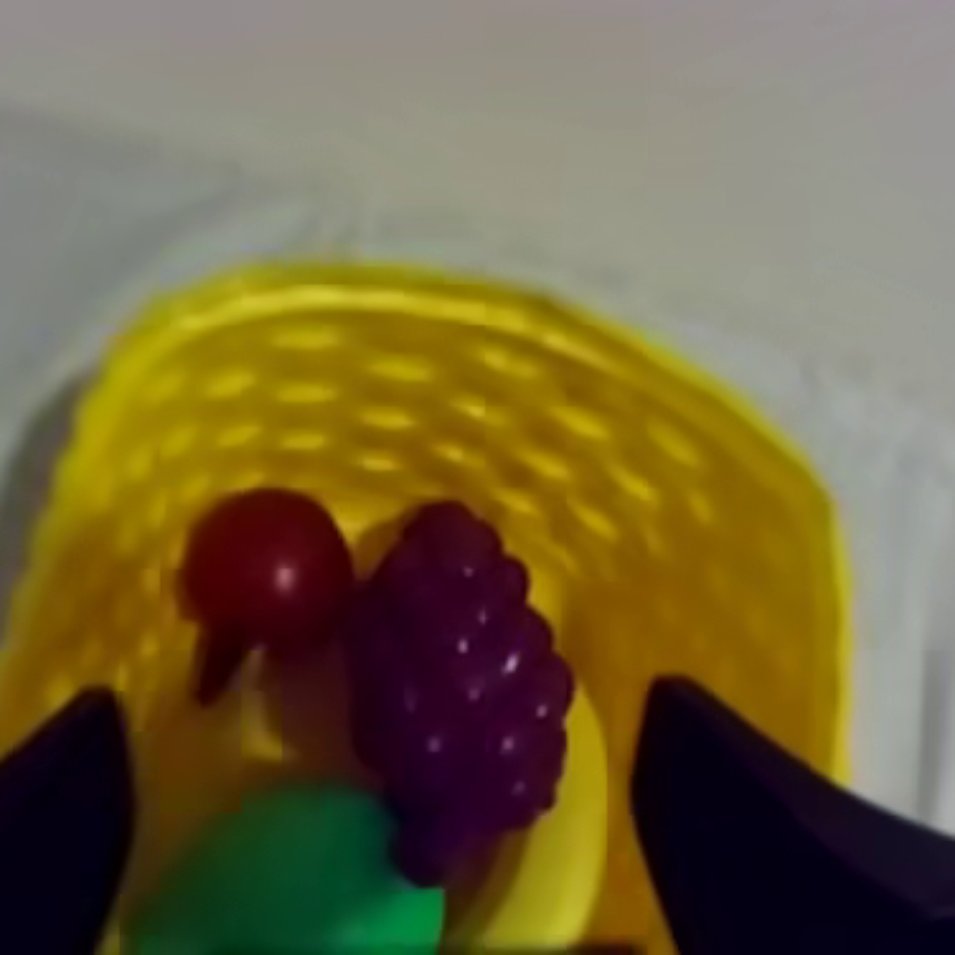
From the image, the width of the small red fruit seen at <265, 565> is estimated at 2 inches.
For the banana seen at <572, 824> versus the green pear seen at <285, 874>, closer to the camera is the green pear.
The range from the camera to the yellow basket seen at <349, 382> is 11 inches.
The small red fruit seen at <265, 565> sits 11 inches from the camera.
